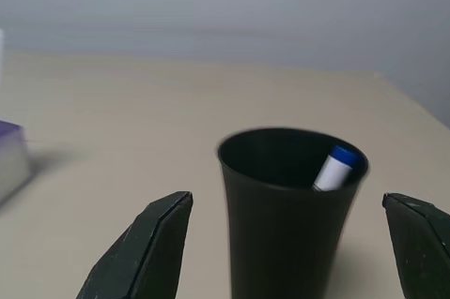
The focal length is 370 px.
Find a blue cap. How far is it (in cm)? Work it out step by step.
Pixel: (343, 155)
Edges: (333, 150), (356, 161)
Size in pixels = √((356 - 333)² + (161 - 150)²) = 25 px
Real size ≈ 1.5 cm
Depth = focal length · real size / size in pixels = 370 · 1.5 / 25 = 22.2 cm
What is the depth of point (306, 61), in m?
1.334
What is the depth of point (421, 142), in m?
0.563
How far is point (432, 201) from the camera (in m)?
0.400
